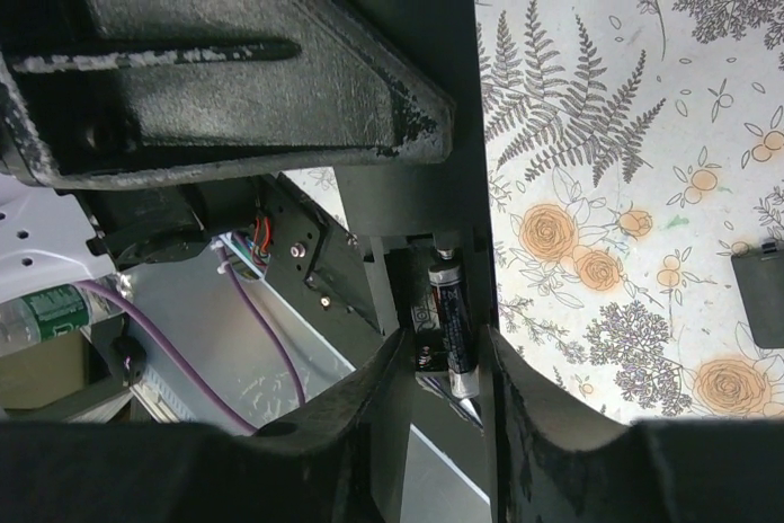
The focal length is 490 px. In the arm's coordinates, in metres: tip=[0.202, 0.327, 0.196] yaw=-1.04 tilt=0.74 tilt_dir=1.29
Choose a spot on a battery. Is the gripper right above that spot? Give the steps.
Battery: pixel (445, 273)
Spot straight below the gripper: (445, 335)
Gap right in the picture ≈ 0.004 m
Gap up in the picture ≈ 0.023 m
Picture right, in the arm's axes = (cos(yaw), sin(yaw)) = (cos(-1.04), sin(-1.04)) = (0.506, -0.862)
Picture up, in the arm's axes = (-sin(yaw), cos(yaw)) = (0.862, 0.506)
Move = gap right * picture right + gap up * picture up = 0.004 * (0.506, -0.862) + 0.023 * (0.862, 0.506) = (0.022, 0.008) m
Target = tip + move = (0.202, 0.327) + (0.022, 0.008) = (0.224, 0.335) m
Distance to move = sqrt(0.022^2 + 0.008^2) = 0.023 m
Lined up (within 0.02 m)? 0.023 >= 0.02, so no
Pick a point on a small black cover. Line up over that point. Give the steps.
Small black cover: pixel (776, 273)
Spot straight below the gripper: (445, 335)
Gap right in the picture ≈ 0.090 m
Gap up in the picture ≈ -0.023 m, ignoring height (the point only appears above the landing spot because of the viewpoint)
Picture right, in the arm's axes = (cos(yaw), sin(yaw)) = (cos(-1.04), sin(-1.04)) = (0.506, -0.862)
Picture up, in the arm's axes = (-sin(yaw), cos(yaw)) = (0.862, 0.506)
Move = gap right * picture right + gap up * picture up = 0.090 * (0.506, -0.862) + (-0.023) * (0.862, 0.506) = (0.026, -0.089) m
Target = tip + move = (0.202, 0.327) + (0.026, -0.089) = (0.228, 0.238) m
Distance to move = sqrt(0.026^2 + (-0.089)^2) = 0.093 m
Lined up to begin with (within 0.02 m)? 0.093 >= 0.02, so no
